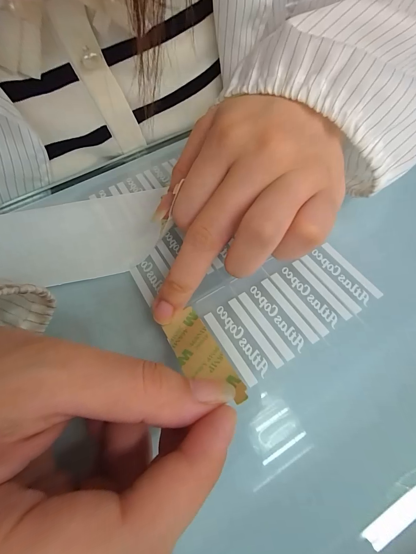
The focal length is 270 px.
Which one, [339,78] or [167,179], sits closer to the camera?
[339,78]

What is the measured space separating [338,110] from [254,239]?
8.6 centimetres

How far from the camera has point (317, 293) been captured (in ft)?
0.473

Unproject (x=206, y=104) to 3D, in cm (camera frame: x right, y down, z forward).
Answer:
(-0.2, -14.4, 22.4)

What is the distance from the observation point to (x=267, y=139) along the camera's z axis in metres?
0.113

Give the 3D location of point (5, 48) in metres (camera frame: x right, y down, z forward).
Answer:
(-0.110, -0.125, 0.146)

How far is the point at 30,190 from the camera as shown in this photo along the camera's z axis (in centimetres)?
20.1

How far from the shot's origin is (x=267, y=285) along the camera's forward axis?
0.490 ft

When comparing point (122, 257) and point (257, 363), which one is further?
point (122, 257)

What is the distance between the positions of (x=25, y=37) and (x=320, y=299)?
0.706ft

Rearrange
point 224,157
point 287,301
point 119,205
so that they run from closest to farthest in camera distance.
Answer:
point 224,157 < point 287,301 < point 119,205

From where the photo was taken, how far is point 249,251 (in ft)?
0.349

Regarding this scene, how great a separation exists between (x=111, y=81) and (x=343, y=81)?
14.7 cm

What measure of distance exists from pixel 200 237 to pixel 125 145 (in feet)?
0.464

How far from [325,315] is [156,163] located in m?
0.163

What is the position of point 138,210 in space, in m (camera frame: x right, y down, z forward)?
(-0.048, -0.046, 0.184)

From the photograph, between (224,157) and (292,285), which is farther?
(292,285)

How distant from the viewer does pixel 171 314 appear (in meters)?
0.138

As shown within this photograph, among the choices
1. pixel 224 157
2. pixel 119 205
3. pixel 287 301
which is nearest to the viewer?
pixel 224 157

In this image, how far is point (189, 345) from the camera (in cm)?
12.9

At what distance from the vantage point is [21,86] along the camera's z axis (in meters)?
0.156

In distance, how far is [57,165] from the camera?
196 millimetres
